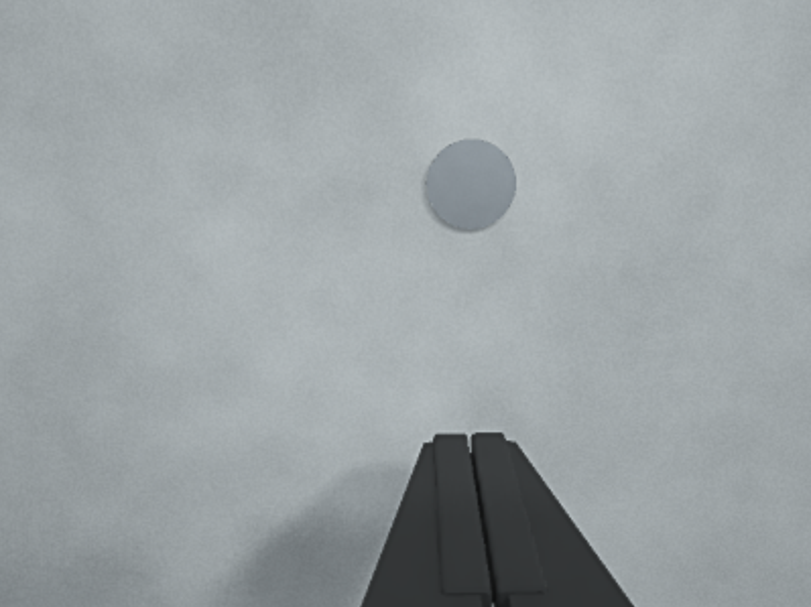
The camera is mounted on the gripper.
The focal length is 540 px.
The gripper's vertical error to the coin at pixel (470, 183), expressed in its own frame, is 5.4 cm up.
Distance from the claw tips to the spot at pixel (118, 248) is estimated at 9.9 cm.
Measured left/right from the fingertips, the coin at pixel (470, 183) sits 0.2 cm right.
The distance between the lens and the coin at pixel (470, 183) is 13.5 cm.
